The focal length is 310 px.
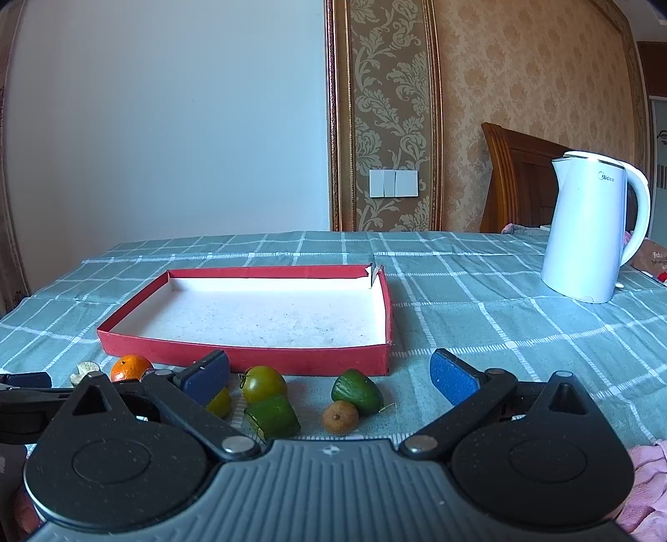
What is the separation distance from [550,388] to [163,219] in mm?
1056

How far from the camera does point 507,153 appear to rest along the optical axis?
100.3 centimetres

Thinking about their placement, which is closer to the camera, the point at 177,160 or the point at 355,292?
the point at 355,292

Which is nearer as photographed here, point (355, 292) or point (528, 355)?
point (528, 355)

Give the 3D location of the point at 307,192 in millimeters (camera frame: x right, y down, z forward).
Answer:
(-71, -269, 960)

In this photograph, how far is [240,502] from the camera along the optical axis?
1.54 inches

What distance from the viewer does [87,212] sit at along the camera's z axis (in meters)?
0.82

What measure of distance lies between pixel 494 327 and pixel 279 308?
0.877 ft

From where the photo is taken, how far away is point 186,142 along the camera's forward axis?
0.84 m

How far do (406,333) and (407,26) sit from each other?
1.04 meters

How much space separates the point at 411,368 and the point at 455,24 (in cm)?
130.3

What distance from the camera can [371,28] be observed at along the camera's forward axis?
767 millimetres

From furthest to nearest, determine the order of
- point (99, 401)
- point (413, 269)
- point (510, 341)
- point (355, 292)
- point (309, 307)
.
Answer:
point (413, 269)
point (355, 292)
point (309, 307)
point (510, 341)
point (99, 401)

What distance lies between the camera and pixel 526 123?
3.560 ft

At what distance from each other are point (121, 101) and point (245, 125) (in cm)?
45.8

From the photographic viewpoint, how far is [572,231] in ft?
1.24

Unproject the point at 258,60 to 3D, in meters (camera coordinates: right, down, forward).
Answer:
(-0.223, -0.676, 0.781)

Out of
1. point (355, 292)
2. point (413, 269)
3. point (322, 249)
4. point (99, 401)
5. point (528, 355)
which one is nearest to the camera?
point (99, 401)

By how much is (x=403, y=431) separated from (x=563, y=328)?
27.3cm

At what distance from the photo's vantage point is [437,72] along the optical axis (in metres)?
0.87

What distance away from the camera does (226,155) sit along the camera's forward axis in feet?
2.88

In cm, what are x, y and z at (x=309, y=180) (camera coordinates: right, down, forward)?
(-6.4, -30.5, 94.8)

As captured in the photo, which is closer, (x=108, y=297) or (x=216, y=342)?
(x=216, y=342)
